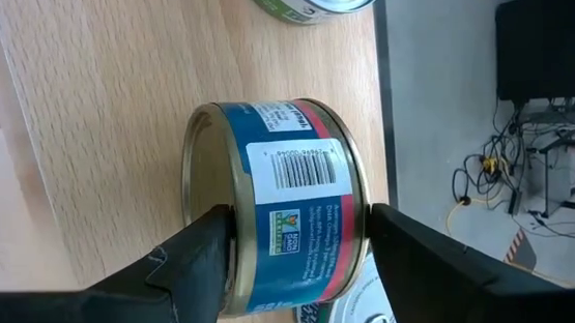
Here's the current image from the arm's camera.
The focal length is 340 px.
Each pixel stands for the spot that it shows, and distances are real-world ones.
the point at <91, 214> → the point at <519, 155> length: 2970 millimetres
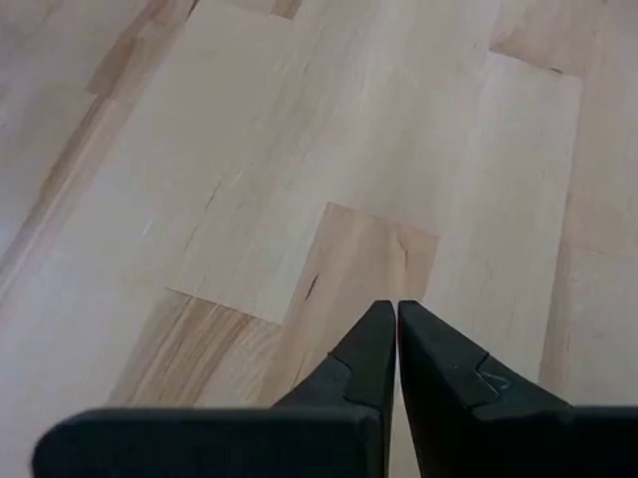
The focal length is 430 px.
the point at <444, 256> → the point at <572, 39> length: 125 millimetres
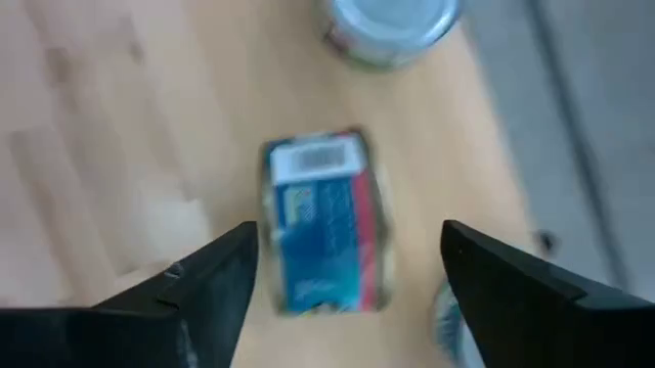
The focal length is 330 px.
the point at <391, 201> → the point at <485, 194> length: 67 millimetres
